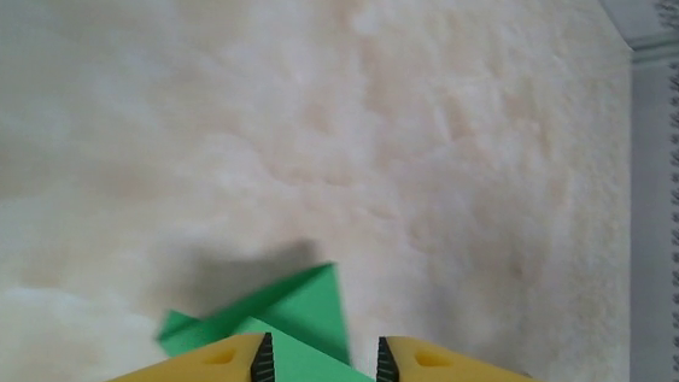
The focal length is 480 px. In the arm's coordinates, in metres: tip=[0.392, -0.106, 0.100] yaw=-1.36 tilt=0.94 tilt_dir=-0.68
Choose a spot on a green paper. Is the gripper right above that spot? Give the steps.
Green paper: pixel (300, 313)
Where the gripper would land: (122, 301)
Error right in the picture ≈ 0.069 m
Error up in the picture ≈ -0.011 m
Picture right, in the arm's axes = (cos(yaw), sin(yaw)) = (cos(-1.36), sin(-1.36)) = (0.209, -0.978)
Picture up, in the arm's axes = (-sin(yaw), cos(yaw)) = (0.978, 0.209)
Move = error right × picture right + error up × picture up = 0.069 × (0.209, -0.978) + (-0.011) × (0.978, 0.209) = (0.004, -0.070) m
Target = tip + move = (0.392, -0.106) + (0.004, -0.070) = (0.396, -0.176) m
Distance to move = √(0.004² + (-0.070)²) = 0.070 m
Lined up (within 0.02 m)? 0.070 ≥ 0.02, so no
